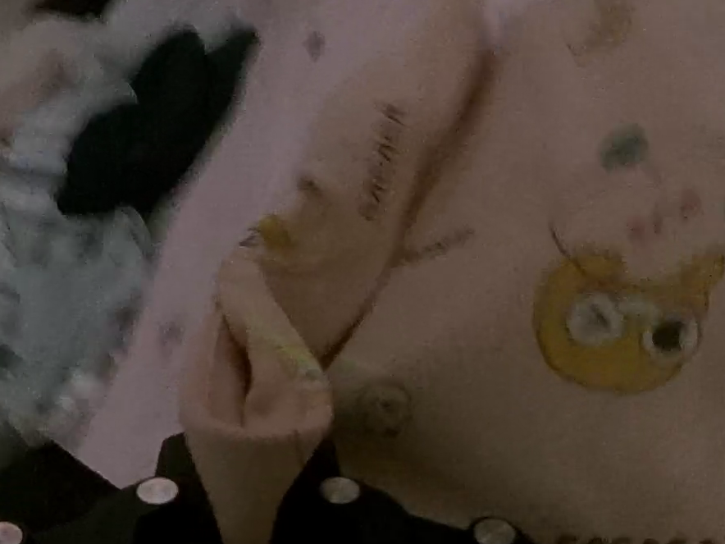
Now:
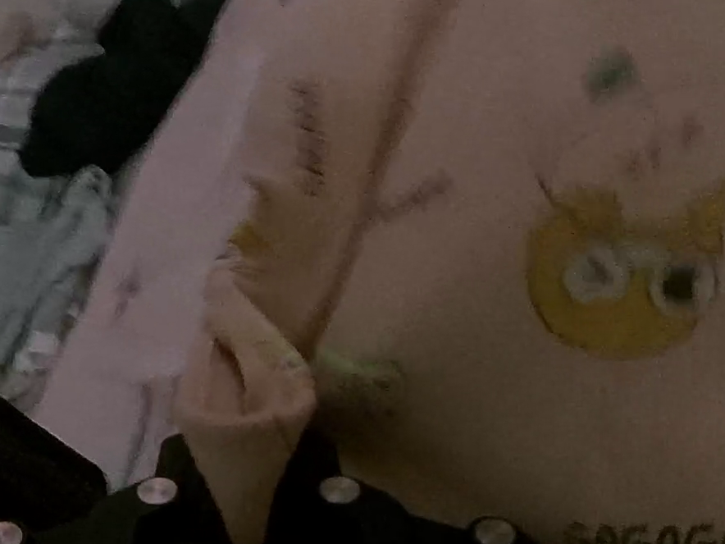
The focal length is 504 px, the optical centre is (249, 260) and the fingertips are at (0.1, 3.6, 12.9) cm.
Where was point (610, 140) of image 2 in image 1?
[618, 205]
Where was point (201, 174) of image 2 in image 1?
[237, 225]
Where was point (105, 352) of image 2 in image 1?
[147, 395]
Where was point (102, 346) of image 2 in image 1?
[144, 389]
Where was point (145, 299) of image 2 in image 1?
[186, 346]
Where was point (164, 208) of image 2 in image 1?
[201, 257]
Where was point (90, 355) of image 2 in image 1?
[133, 398]
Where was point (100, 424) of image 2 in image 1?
[140, 460]
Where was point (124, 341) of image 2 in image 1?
[165, 385]
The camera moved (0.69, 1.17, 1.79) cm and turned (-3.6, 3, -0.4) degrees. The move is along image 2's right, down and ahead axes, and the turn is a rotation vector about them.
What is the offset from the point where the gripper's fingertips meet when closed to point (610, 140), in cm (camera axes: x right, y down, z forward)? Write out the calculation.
Same point in image 1: (618, 205)
Lens distortion: too large to triangulate
Estimated depth: about 8.3 cm
Right of the camera: about 7.6 cm
Down from the camera: about -2.5 cm
Offset = (right, down, depth) - fingertips = (7.6, -2.5, 8.3) - (0.1, 3.6, 12.9) = (7.5, -6.1, -4.6) cm
If I closed now, would that point be between the fingertips? no
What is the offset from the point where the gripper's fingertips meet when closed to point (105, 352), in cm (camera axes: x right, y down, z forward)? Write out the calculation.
Same point in image 1: (147, 395)
Lens distortion: too large to triangulate
Estimated depth: about 32.8 cm
Right of the camera: about -9.8 cm
Down from the camera: about 6.2 cm
Offset = (right, down, depth) - fingertips = (-9.8, 6.2, 32.8) - (0.1, 3.6, 12.9) = (-9.9, 2.6, 19.9) cm
If I closed now, would that point be between the fingertips? no
